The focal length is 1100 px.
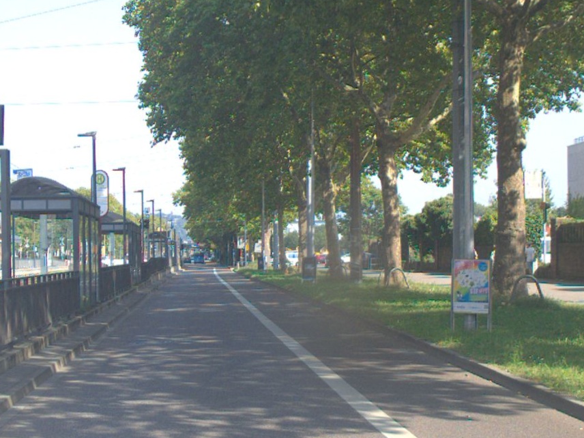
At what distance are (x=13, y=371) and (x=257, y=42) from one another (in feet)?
73.4

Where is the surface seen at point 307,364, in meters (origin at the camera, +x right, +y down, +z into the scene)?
(0.21, 1.90, 15.01)

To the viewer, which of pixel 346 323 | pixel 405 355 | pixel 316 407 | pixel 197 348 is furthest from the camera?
pixel 346 323

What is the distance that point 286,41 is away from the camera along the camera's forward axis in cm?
3335

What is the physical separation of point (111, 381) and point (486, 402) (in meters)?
4.71

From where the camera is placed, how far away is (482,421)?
994cm

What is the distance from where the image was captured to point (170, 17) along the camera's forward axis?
3721 cm

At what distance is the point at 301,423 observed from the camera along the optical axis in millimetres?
9902

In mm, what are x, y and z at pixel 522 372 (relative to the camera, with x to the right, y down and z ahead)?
(2638, 1679, 12796)

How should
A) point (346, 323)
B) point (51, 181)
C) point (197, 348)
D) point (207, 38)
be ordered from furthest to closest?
point (207, 38) > point (51, 181) > point (346, 323) > point (197, 348)

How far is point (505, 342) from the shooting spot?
53.2 ft

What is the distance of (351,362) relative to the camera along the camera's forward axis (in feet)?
49.6

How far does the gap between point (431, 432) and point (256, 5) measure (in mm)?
12839

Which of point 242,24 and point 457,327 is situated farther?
point 242,24

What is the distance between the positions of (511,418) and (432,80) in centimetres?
3414

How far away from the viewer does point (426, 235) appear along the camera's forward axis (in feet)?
250

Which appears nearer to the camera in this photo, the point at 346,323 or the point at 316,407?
the point at 316,407

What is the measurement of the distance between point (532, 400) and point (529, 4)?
48.8 feet

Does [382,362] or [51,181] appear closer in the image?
[382,362]

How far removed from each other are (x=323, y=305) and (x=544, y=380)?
58.5ft

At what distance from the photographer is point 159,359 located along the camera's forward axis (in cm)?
1633

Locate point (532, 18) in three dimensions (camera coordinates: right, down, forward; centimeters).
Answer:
(587, -468, 2759)

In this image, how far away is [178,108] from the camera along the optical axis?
3639 cm
